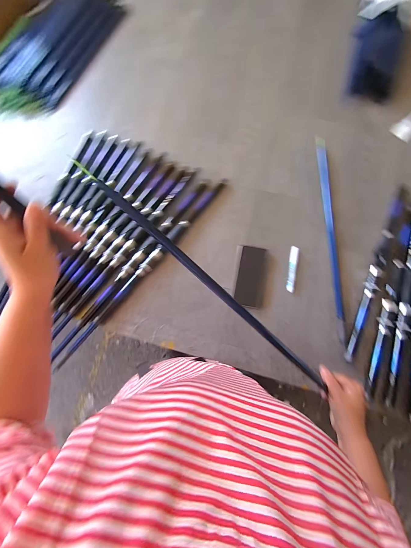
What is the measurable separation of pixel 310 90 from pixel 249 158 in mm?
359

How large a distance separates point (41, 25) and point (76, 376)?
4.998 feet

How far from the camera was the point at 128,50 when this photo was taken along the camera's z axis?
33.83 inches

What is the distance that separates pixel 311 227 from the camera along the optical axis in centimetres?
66.8

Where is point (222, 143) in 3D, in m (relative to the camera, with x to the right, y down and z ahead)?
(0.049, -0.400, 0.739)

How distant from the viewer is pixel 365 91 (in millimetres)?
778

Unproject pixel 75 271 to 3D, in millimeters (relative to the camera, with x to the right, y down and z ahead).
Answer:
(-338, -7, 606)

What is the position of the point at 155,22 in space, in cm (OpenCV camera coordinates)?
(-19.1, -95.4, 88.9)

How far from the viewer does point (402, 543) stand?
0.678 feet

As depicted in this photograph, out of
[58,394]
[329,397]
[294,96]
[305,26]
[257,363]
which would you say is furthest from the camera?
[58,394]

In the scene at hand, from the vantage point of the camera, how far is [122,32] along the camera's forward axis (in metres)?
0.890

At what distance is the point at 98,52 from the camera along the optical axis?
2.863ft

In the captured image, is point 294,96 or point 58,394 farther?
point 58,394

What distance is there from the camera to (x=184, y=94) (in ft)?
2.572

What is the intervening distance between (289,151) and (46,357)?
78.4 cm

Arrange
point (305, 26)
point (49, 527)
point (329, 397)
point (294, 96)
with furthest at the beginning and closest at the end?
point (305, 26), point (294, 96), point (329, 397), point (49, 527)

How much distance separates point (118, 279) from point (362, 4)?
125.6 centimetres

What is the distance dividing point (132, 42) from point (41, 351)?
1.115 metres

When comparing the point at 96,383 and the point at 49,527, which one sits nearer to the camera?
the point at 49,527

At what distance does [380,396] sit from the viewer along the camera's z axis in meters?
0.544

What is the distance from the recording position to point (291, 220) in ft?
2.202

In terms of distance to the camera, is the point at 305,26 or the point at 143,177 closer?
the point at 143,177

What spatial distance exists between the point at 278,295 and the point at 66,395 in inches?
47.67
